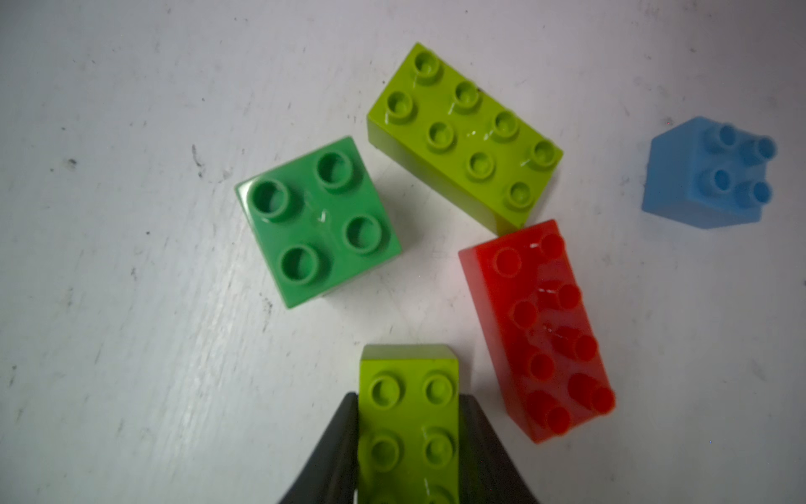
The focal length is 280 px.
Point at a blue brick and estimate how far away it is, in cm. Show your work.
Location: (709, 190)
Edge pixels: (701, 227), (720, 123)
Size in the image = √((720 − 701)² + (227 − 123)²) = 106 px
True size ≈ 4.0 cm
Depth = focal length × true size ÷ size in the image = 280 × 4.0 ÷ 106 = 10.6 cm
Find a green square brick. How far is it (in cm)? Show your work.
Location: (315, 212)
Edge pixels: (292, 161), (345, 280)
Size in the image = √((345 − 292)² + (280 − 161)²) = 130 px
True size ≈ 3.1 cm
Depth = focal length × true size ÷ size in the image = 280 × 3.1 ÷ 130 = 6.7 cm
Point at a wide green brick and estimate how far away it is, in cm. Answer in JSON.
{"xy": [463, 142], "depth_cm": 9.7}
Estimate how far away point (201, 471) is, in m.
0.098
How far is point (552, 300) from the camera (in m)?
0.093
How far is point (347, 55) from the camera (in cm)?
11.5
